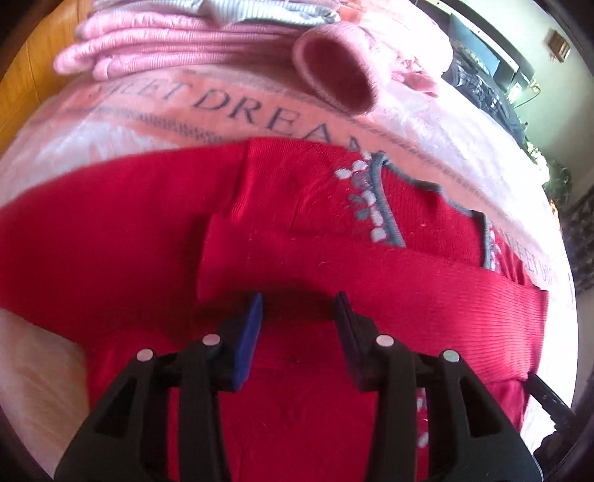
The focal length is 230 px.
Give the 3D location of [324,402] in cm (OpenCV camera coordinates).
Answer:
(1.4, 8.6, 10.2)

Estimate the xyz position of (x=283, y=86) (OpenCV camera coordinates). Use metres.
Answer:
(-0.018, -0.189, 0.227)

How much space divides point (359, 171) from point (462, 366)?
0.526 ft

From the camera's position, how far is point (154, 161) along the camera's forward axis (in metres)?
0.143

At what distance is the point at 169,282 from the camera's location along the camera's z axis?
0.112m

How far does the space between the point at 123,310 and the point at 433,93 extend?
631 mm

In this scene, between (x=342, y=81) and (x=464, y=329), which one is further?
(x=342, y=81)

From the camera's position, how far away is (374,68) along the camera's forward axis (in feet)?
0.594

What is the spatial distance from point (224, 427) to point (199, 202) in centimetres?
13.6

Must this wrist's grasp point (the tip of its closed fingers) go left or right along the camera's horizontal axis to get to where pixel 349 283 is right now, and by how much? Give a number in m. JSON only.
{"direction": "right", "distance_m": 0.030}

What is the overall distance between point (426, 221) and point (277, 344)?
157 mm

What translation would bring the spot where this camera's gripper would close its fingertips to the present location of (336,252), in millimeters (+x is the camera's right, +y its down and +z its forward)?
(24, -29, 8)

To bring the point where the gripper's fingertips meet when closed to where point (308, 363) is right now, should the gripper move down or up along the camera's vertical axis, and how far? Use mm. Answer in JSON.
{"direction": "down", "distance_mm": 29}

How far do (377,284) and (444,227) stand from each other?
0.106 meters

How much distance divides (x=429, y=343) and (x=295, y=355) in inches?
3.55

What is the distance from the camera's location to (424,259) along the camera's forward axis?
148 mm

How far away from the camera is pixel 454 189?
0.223m

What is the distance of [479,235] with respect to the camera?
7.54 inches

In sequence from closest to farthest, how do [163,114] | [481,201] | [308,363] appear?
[308,363] < [163,114] < [481,201]

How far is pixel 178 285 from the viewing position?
0.113 metres

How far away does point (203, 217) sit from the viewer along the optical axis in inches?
5.28

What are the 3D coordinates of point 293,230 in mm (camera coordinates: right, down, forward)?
(-3, -8, 145)

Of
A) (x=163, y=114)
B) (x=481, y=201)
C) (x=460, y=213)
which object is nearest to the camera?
(x=163, y=114)

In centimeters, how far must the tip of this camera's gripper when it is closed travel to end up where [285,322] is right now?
1.7

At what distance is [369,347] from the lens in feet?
0.250

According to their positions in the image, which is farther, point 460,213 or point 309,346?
point 460,213

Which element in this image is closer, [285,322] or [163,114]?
[285,322]
